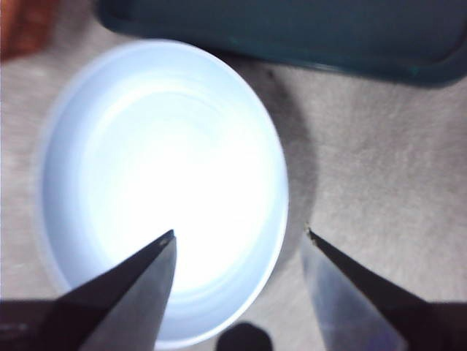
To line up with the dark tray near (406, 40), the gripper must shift right.
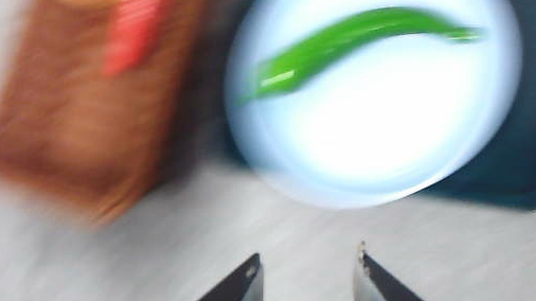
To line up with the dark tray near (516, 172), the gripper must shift right.
